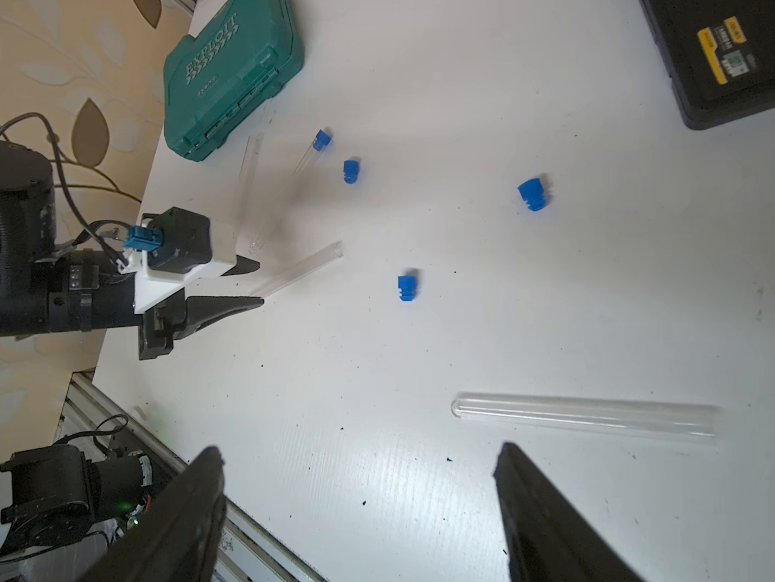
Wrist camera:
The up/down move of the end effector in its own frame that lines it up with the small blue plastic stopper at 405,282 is 72 millimetres down.
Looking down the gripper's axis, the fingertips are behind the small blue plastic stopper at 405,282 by 219 millimetres.
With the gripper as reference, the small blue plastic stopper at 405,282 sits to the right.
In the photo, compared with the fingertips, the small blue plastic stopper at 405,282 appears higher.
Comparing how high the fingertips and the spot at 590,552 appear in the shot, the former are higher.
